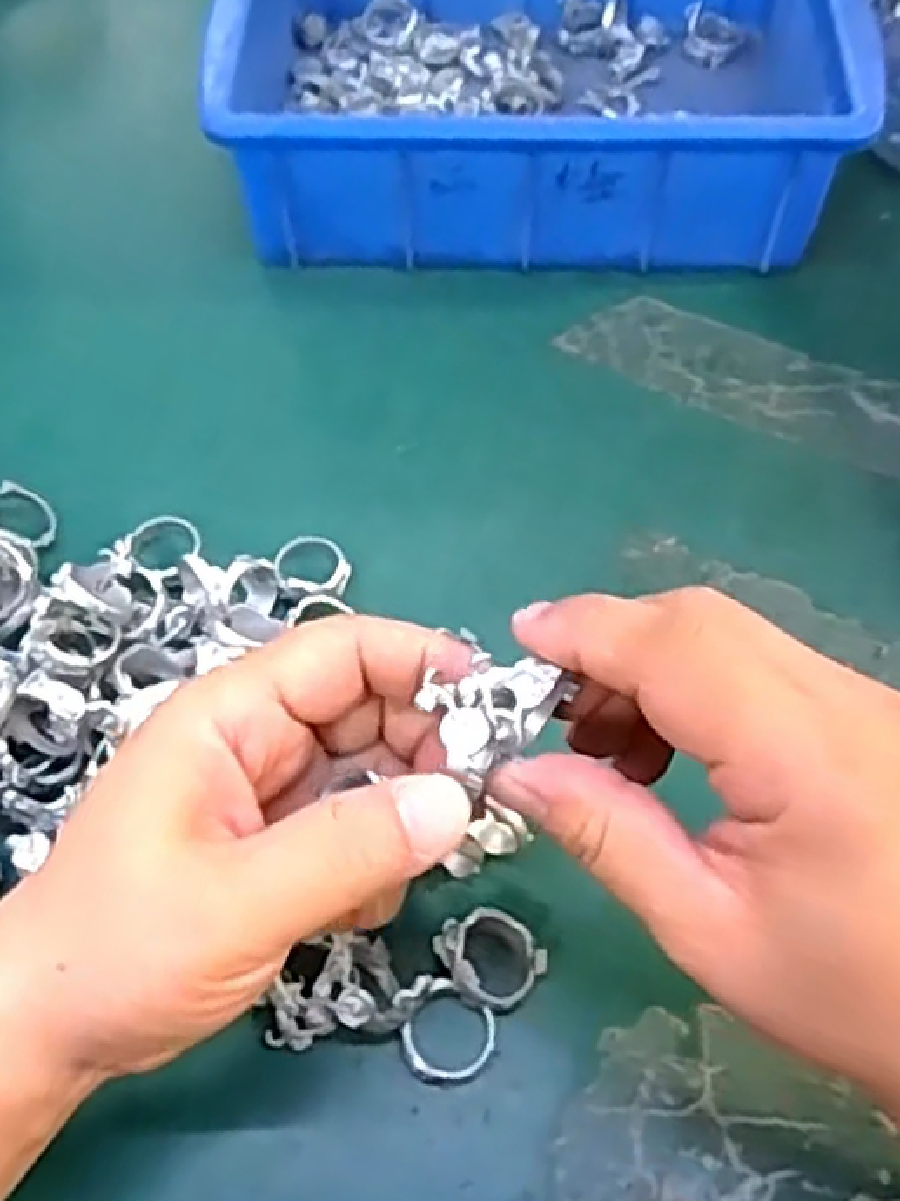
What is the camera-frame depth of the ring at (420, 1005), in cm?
29.4
